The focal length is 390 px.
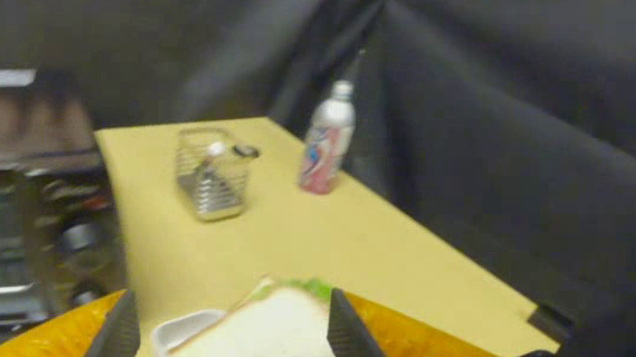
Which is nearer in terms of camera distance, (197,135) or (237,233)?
(237,233)

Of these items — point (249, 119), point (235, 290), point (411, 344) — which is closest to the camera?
point (411, 344)

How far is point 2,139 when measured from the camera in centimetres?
18.7

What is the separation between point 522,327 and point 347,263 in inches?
10.07

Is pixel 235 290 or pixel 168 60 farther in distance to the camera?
pixel 168 60

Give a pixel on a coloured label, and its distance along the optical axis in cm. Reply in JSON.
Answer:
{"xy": [329, 138], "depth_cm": 56.8}

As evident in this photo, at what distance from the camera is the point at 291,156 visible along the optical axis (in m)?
0.707

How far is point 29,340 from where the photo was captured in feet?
0.274

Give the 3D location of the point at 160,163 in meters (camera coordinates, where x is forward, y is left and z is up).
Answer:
(0.581, 0.248, 0.025)

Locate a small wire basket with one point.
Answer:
(213, 171)

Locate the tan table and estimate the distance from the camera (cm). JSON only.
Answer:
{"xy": [235, 260], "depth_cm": 42.3}

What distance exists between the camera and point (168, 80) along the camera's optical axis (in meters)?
0.679

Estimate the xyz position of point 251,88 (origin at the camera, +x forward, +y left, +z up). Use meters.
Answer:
(0.799, 0.137, 0.219)

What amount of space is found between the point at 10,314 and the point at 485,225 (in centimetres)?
92.5

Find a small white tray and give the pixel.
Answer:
(187, 331)

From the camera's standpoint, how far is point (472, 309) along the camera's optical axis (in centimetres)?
42.7

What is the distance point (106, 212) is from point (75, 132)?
7.1cm

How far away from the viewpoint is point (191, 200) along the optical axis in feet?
1.505

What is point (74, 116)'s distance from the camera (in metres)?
0.247

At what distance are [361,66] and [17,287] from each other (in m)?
0.985

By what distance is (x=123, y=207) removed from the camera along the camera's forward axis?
451 mm
